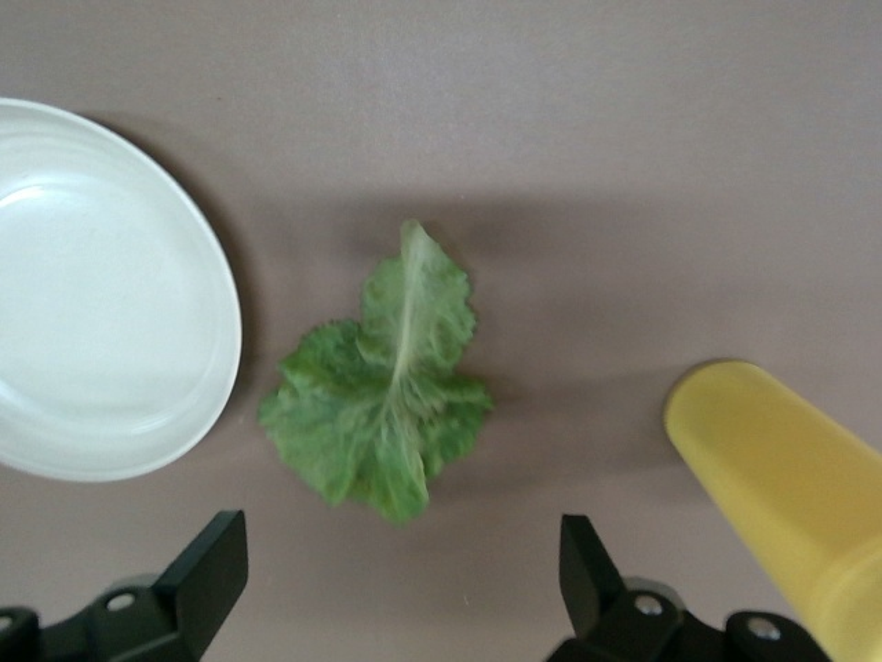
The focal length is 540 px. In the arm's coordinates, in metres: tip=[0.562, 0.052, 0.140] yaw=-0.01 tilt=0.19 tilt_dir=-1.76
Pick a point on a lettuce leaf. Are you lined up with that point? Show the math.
Lettuce leaf: pixel (383, 400)
Going straight down, the gripper lands at: (430, 371)
Gap right in the image ≈ -0.025 m
Gap up in the image ≈ -0.015 m
Image right, in the arm's axes = (cos(yaw), sin(yaw)) = (cos(-0.01), sin(-0.01)) = (1.000, -0.010)
Image up, in the arm's axes = (-sin(yaw), cos(yaw)) = (0.010, 1.000)
Move = gap right × image right + gap up × image up = -0.025 × (1.000, -0.010) + (-0.015) × (0.010, 1.000) = (-0.025, -0.015) m
New position = tip + move = (0.562, 0.052) + (-0.025, -0.015) = (0.537, 0.037) m
Length of the move = √((-0.025)² + (-0.015)²) = 0.029 m
Lined up (within 0.02 m)? 0.029 ≥ 0.02, so no
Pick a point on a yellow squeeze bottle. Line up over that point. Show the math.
Yellow squeeze bottle: pixel (779, 466)
Going straight down, the gripper lands at: (430, 371)
Gap right in the image ≈ 0.144 m
Gap up in the image ≈ -0.009 m
Image right, in the arm's axes = (cos(yaw), sin(yaw)) = (cos(-0.01), sin(-0.01)) = (1.000, -0.010)
Image up, in the arm's axes = (-sin(yaw), cos(yaw)) = (0.010, 1.000)
Move = gap right × image right + gap up × image up = 0.144 × (1.000, -0.010) + (-0.009) × (0.010, 1.000) = (0.144, -0.010) m
New position = tip + move = (0.562, 0.052) + (0.144, -0.010) = (0.706, 0.042) m
Length of the move = √(0.144² + (-0.010)²) = 0.144 m
Lined up before the move (within 0.02 m)? 0.144 ≥ 0.02, so no
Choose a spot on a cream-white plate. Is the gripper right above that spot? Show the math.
Cream-white plate: pixel (104, 297)
Going straight down, the gripper lands at: (430, 371)
Gap right in the image ≈ -0.176 m
Gap up in the image ≈ 0.040 m
Image right, in the arm's axes = (cos(yaw), sin(yaw)) = (cos(-0.01), sin(-0.01)) = (1.000, -0.010)
Image up, in the arm's axes = (-sin(yaw), cos(yaw)) = (0.010, 1.000)
Move = gap right × image right + gap up × image up = -0.176 × (1.000, -0.010) + 0.040 × (0.010, 1.000) = (-0.176, 0.042) m
New position = tip + move = (0.562, 0.052) + (-0.176, 0.042) = (0.386, 0.094) m
Length of the move = √((-0.176)² + 0.042²) = 0.181 m
Lined up (within 0.02 m)? 0.181 ≥ 0.02, so no
